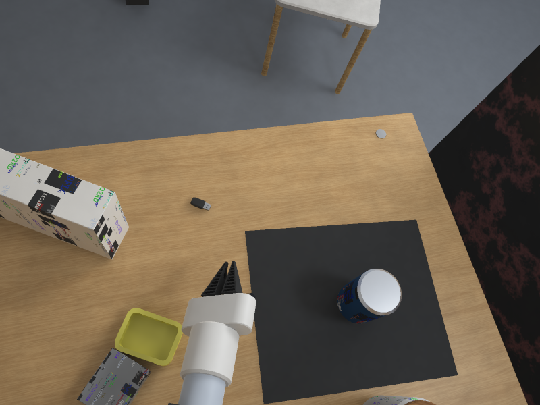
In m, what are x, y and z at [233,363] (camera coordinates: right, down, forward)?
(-0.048, 0.214, 0.569)

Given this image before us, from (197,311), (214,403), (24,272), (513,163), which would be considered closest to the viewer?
(214,403)

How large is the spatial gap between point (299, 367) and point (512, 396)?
15.27 inches

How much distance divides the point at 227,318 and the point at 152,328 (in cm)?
18.3

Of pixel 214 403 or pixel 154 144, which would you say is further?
pixel 154 144

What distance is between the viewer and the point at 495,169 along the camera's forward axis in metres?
1.00

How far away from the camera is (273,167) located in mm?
855

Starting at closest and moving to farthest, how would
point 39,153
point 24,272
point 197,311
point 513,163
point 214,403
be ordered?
point 214,403 → point 197,311 → point 24,272 → point 39,153 → point 513,163

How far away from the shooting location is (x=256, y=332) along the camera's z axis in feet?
2.38

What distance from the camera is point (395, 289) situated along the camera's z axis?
67.9 centimetres

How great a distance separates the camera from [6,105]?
6.019 ft

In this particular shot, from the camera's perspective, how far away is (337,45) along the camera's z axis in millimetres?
2286

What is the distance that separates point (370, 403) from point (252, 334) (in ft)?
0.71

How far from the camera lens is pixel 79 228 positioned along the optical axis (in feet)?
2.00

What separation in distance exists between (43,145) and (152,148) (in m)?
1.21

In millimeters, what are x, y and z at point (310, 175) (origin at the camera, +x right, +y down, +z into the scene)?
(81, -54, 861)

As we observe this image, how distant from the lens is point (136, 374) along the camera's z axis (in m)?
0.65

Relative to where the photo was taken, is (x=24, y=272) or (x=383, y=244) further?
(x=383, y=244)

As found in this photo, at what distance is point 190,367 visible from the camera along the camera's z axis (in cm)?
54.0

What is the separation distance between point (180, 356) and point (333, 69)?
6.083 feet

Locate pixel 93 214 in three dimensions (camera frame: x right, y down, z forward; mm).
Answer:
(-247, 17, 600)

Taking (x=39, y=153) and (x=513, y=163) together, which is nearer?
(x=39, y=153)

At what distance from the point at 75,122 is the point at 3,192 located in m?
1.39
